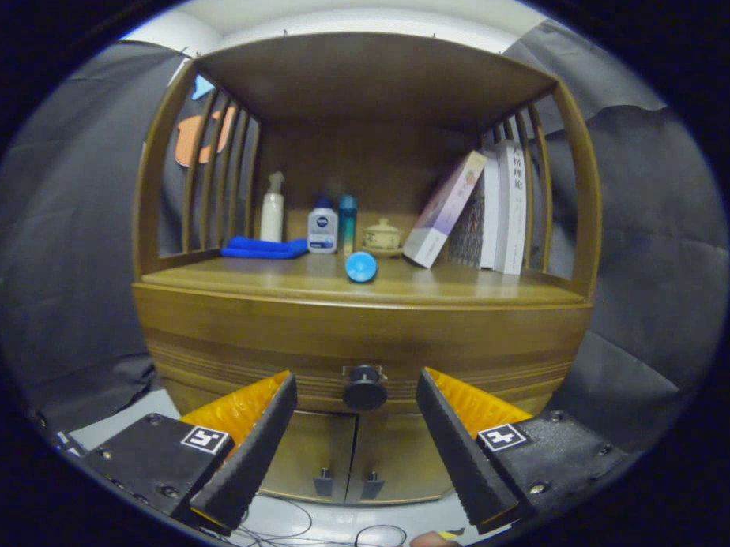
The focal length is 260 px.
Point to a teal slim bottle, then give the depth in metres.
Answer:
[347,221], 0.528 metres

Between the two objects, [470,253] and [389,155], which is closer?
[470,253]

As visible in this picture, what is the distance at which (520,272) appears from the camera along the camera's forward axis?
1.241ft

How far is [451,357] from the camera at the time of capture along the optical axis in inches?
8.74

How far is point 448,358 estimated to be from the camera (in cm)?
22.2

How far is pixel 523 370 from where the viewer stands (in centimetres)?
22.8

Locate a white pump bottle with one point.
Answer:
(272, 209)

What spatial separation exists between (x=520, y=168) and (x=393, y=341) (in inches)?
15.57

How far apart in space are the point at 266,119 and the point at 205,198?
30.8 centimetres

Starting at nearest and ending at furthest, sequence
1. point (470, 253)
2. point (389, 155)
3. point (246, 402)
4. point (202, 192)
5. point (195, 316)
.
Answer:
point (246, 402) < point (195, 316) < point (202, 192) < point (470, 253) < point (389, 155)

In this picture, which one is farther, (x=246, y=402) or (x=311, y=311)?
(x=311, y=311)

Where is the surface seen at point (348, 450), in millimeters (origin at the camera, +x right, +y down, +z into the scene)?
(-18, 255, 242)

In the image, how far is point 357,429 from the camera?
0.237 meters

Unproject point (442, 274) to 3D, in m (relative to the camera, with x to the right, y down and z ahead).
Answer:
(0.108, 0.001, 0.340)

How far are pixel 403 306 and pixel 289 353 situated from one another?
11.5 centimetres

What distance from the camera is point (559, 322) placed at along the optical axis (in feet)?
0.719

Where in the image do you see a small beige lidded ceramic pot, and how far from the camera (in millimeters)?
(382,235), 475 millimeters

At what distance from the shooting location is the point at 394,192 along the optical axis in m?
0.541

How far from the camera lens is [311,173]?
1.726 ft

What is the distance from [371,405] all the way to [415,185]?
513 millimetres
